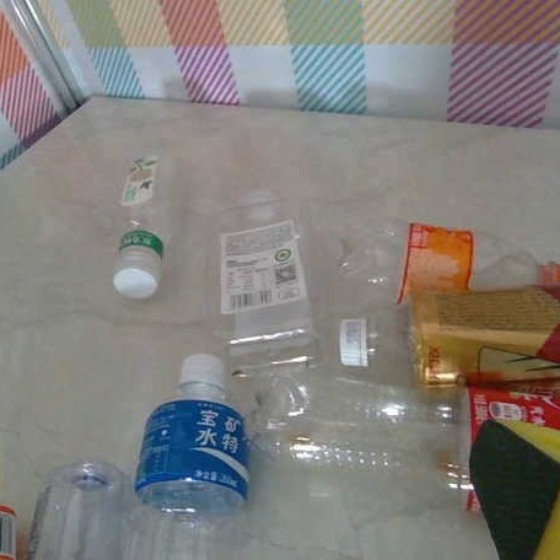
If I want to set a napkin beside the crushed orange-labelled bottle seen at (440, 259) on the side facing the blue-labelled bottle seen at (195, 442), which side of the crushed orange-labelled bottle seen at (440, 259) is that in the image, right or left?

left

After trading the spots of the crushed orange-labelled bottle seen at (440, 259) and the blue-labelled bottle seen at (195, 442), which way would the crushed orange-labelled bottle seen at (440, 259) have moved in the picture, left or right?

left

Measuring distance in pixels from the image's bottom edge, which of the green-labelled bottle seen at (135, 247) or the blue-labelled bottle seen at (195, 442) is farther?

the green-labelled bottle

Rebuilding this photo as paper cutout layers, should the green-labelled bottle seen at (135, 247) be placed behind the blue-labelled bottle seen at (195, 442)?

yes

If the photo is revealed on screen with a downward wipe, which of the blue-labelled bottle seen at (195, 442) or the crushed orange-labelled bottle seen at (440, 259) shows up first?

the crushed orange-labelled bottle

